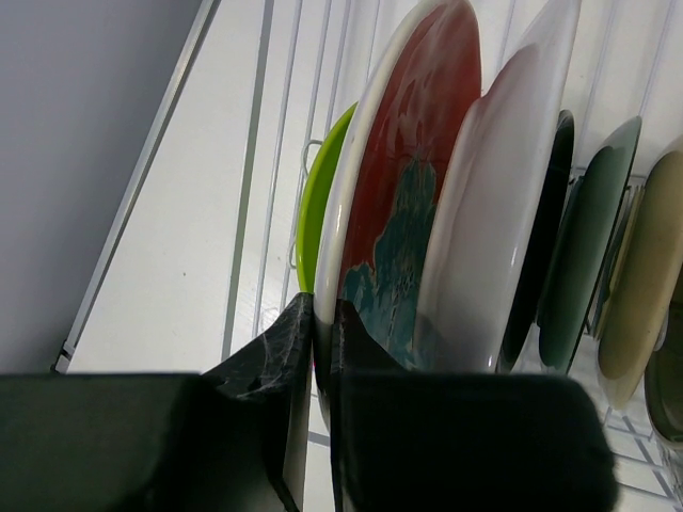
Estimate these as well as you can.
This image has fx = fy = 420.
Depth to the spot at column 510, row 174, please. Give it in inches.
4.4 inches
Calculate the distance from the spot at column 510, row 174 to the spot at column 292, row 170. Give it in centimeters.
25.9 centimeters
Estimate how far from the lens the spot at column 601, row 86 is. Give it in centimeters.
28.3 centimeters
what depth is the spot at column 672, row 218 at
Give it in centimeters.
16.9 centimeters
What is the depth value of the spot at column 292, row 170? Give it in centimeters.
35.1 centimeters
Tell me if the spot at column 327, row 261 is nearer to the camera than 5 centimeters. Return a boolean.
false
